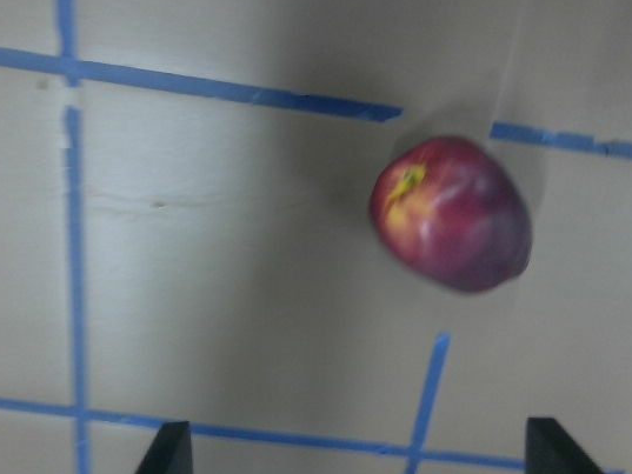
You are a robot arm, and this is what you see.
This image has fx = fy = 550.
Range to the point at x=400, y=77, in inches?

About 11.9 in.

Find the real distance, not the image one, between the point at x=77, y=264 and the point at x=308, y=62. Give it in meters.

About 0.191 m.

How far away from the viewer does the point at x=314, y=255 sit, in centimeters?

About 34.2 cm.

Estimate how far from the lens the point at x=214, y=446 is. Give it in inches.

About 15.6 in.

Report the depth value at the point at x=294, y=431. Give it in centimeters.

About 39.2 cm.

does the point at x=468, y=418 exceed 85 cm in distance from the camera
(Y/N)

N.

